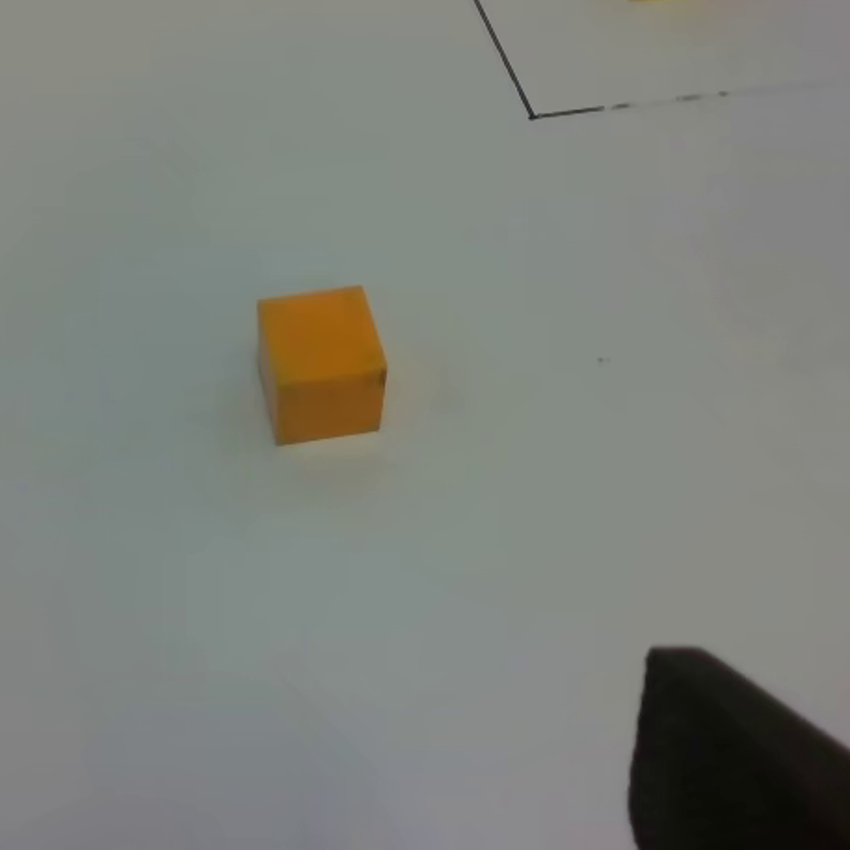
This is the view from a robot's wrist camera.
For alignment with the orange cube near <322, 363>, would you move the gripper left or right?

right

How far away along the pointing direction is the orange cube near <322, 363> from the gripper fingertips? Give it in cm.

Close to 27.5 centimetres.

